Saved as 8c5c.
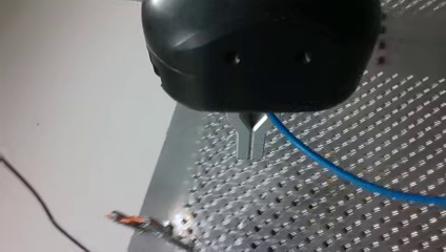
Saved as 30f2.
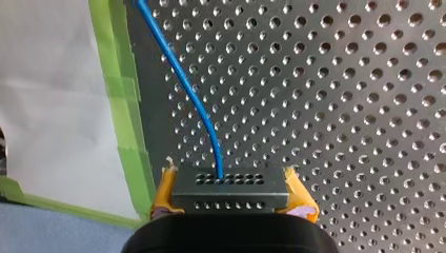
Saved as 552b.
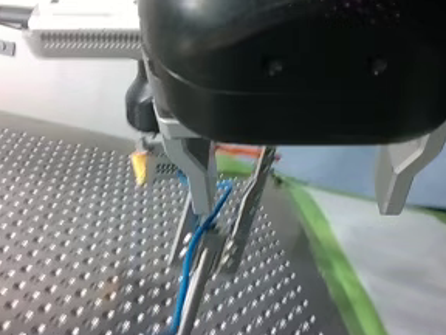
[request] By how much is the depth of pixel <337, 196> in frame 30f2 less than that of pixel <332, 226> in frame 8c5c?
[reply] 5.6 centimeters
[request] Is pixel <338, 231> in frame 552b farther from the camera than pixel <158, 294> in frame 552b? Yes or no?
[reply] Yes
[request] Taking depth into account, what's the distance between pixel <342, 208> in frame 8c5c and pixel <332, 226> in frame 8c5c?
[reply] 2.5 centimeters
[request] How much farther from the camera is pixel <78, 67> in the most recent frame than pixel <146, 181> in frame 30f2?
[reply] 63.1 centimeters
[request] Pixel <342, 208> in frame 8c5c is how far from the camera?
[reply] 38.1 centimeters
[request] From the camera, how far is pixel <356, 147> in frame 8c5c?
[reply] 41.2 centimeters
